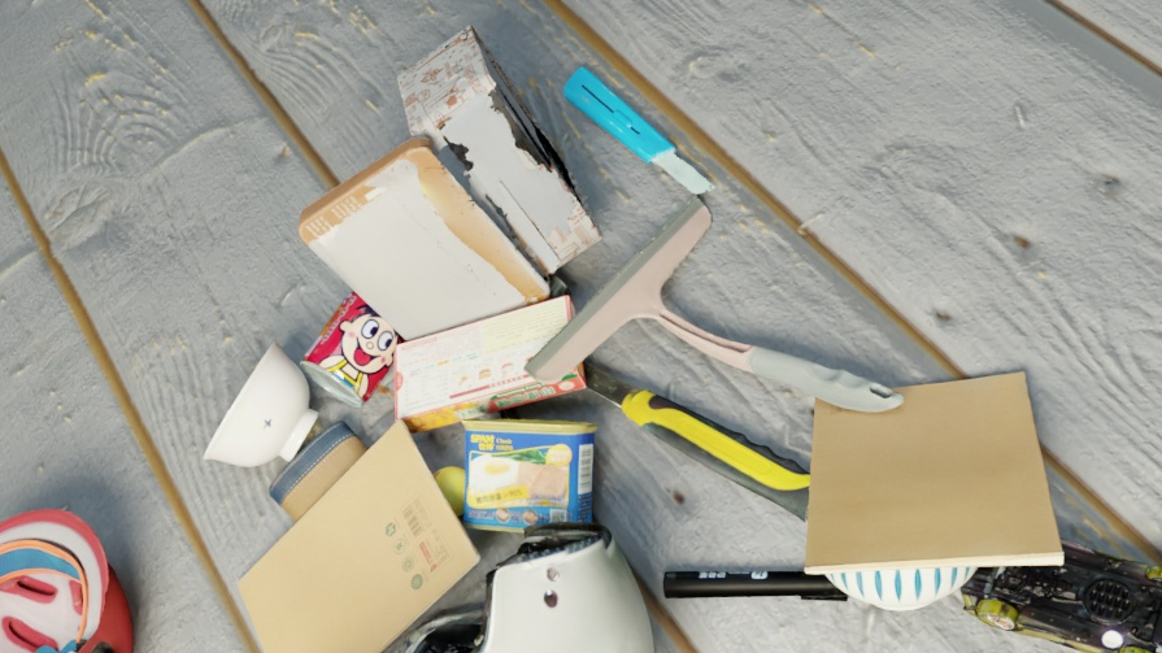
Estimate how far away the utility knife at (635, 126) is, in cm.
105.9
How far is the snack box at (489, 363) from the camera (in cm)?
96.1
